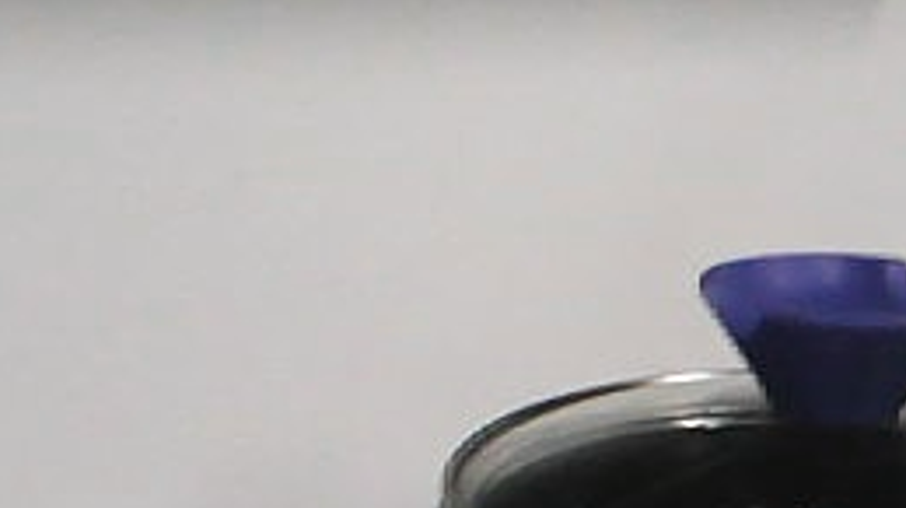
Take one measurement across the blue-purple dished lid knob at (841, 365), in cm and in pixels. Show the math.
Real size ≈ 3.6 cm
Endpoints: (841, 257), (841, 425)
Size in pixels = 425 - 257 = 168 px
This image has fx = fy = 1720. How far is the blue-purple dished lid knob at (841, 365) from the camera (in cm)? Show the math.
Distance = focal length · real size / size in pixels = 1720 · 3.6 / 168 = 36.9 cm
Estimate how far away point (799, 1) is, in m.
0.638
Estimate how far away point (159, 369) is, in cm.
54.9
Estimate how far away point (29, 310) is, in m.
0.524
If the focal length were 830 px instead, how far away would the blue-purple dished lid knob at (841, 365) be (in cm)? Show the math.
Distance = focal length · real size / size in pixels = 830 · 3.6 / 168 = 17.8 cm
